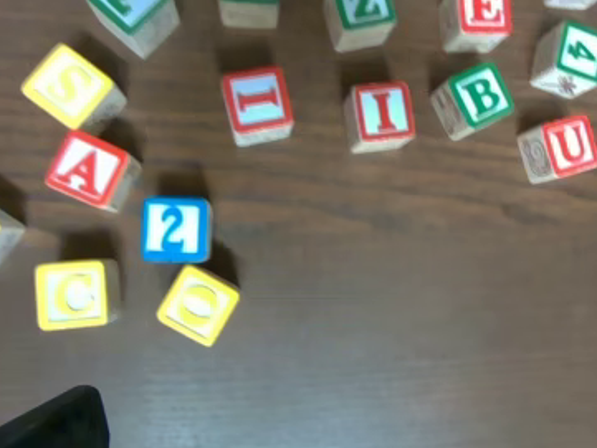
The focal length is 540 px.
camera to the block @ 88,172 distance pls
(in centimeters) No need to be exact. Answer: 26 centimeters.
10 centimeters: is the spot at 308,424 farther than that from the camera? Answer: Yes.
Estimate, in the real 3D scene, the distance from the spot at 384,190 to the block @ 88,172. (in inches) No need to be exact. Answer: 6 inches.
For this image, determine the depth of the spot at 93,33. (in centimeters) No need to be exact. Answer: 30 centimeters.
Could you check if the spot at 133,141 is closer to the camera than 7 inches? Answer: No.
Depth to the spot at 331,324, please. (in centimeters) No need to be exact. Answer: 30 centimeters.
